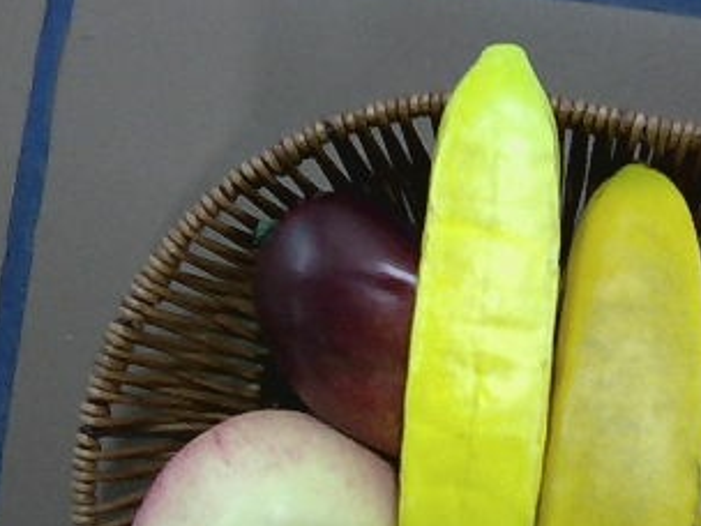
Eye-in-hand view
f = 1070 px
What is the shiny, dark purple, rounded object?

It looks like an eggplant.

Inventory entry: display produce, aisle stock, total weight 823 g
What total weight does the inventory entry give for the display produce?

The entry gives a total weight of 823 g.

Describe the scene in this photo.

A brown woven basket sits on a grey surface with blue stripes near the edges of the view. Inside it are a shiny dark purple item, a pale pinkish round fruit and two long yellow pieces that look like bananas. The basket and some of its contents are cut off by the edges of the photo.

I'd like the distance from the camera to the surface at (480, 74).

0.270 metres from the camera.

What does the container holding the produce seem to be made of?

Woven wicker

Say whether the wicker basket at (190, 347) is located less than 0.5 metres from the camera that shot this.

yes

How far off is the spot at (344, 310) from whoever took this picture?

0.283 metres, roughly.

